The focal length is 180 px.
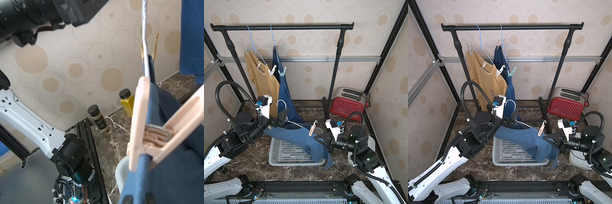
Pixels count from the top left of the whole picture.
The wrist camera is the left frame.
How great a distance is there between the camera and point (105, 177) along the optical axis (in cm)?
56.8

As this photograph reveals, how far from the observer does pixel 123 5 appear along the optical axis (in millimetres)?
714

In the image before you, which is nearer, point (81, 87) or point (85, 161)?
point (85, 161)

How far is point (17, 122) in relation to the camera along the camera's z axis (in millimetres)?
507

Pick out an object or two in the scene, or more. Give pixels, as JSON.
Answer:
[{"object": "pink clothespin", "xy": [175, 117]}]

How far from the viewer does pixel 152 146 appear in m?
0.090

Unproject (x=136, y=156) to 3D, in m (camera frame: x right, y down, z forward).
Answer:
(0.018, 0.026, 0.093)

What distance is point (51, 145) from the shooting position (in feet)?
1.701

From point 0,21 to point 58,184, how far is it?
0.501m

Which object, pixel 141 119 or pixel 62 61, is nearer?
pixel 141 119

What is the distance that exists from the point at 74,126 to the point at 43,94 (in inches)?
7.27

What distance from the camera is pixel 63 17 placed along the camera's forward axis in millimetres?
207

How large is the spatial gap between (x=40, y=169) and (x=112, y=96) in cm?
39.4

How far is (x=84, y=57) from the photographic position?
0.769 meters

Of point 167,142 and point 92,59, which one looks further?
point 92,59

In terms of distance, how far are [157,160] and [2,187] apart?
2.819ft

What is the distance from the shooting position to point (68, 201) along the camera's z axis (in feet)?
1.792

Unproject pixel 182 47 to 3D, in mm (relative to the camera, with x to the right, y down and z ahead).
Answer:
(132, -84, 283)
